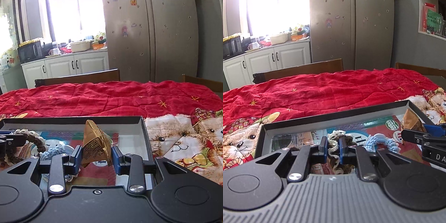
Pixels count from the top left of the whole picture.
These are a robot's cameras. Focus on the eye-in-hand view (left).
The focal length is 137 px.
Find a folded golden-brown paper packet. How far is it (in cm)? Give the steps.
Pixel: (96, 144)
Endpoints: (82, 143), (112, 144)
Size in the image = √((112 - 82)² + (144 - 143)²) = 30 px
Physical size ≈ 3.1 cm
Distance from the camera = focal length × physical size / size in the image = 137 × 3.1 / 30 = 14.2 cm
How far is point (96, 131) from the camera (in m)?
0.140
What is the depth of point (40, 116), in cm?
33.7
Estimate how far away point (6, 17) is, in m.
1.395
